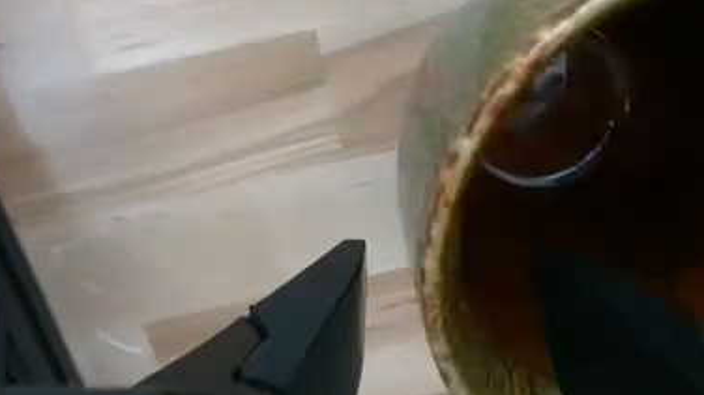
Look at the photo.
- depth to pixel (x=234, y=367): 65 mm
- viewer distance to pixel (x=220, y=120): 210 mm
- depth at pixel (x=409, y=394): 256 mm
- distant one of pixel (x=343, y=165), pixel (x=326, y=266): pixel (x=343, y=165)
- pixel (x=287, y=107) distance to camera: 210 mm
